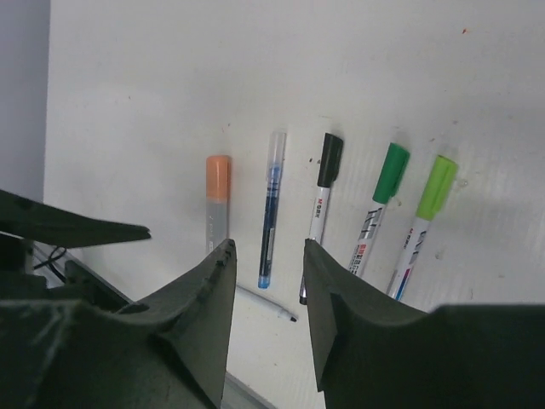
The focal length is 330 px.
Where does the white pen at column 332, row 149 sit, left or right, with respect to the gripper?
Right
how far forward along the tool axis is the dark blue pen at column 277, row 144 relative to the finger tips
14.4 cm
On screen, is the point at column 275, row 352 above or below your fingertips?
Below
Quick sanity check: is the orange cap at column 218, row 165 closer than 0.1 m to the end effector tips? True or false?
False
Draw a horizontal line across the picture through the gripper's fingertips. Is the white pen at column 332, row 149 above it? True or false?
True
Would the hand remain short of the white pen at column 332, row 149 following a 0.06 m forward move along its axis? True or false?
True
